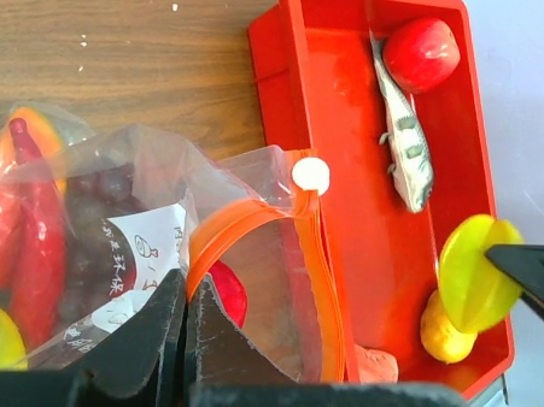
Prompt: Tell me the width of the red fruit at (x=421, y=54) in the real world. Roughly is fine.
Response: approximately 7 centimeters

Prompt: How far does the bag at (x=70, y=220) lie from the point of view of this shot? Roughly is fine.
Response: approximately 34 centimeters

Prompt: what is distance of the red fruit at (x=421, y=54) to the camera
Roughly is fine.
Response: approximately 51 centimeters

